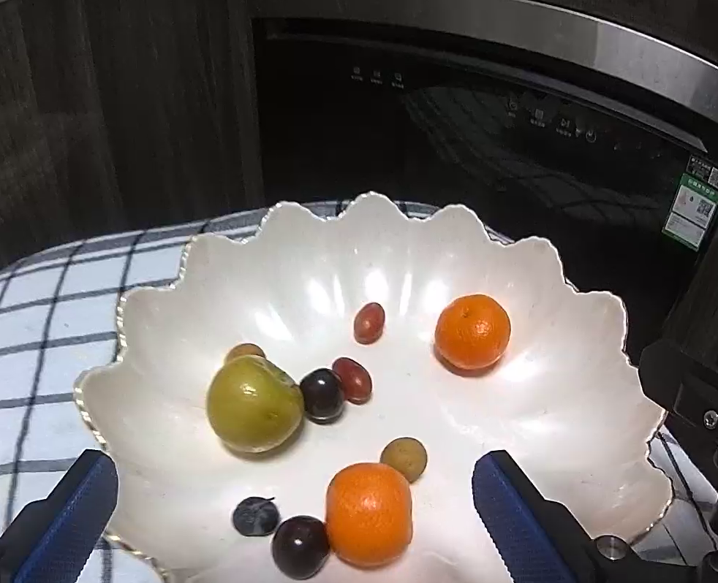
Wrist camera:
Point (307, 14) appears at a camera distance of 477 millimeters.
Out of point (284, 150) and point (276, 370), the one further from the camera is point (284, 150).
The vector from point (307, 14) to point (284, 150) has a length of 212 millimeters.
